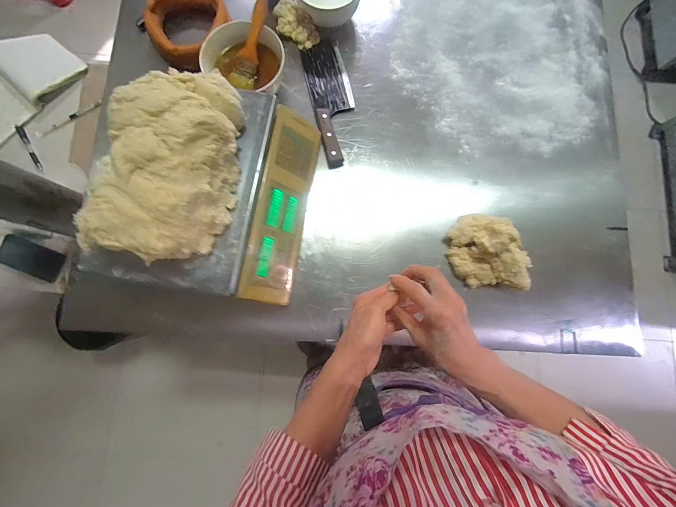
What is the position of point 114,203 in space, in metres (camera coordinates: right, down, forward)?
(-0.271, -0.060, 0.356)

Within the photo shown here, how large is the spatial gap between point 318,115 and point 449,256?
0.38 meters

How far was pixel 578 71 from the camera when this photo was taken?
2.065ft

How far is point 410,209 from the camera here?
569mm

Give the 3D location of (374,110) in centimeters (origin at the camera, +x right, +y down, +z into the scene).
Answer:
(7.6, -29.7, 60.9)

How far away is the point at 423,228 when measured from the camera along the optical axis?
56.5cm

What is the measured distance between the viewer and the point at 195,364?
62.83 inches

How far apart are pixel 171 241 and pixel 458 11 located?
2.531 feet

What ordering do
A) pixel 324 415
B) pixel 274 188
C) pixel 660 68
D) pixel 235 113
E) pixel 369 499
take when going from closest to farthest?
pixel 369 499 < pixel 324 415 < pixel 235 113 < pixel 274 188 < pixel 660 68

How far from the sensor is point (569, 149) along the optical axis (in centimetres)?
59.2

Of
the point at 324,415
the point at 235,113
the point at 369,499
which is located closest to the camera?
the point at 369,499

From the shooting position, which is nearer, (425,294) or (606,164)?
(425,294)

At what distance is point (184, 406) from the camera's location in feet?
5.32

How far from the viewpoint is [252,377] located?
5.704 ft

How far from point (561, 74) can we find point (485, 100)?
0.18 meters

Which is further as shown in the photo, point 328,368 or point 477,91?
point 477,91

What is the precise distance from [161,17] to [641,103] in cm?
228.4

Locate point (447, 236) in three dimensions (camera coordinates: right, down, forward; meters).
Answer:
(0.202, -0.032, 0.540)

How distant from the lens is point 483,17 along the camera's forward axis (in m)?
0.66

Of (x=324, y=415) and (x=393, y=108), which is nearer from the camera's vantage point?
(x=324, y=415)

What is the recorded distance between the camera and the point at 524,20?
2.142 feet

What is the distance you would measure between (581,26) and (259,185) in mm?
788

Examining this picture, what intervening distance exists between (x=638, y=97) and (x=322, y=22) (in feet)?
6.60
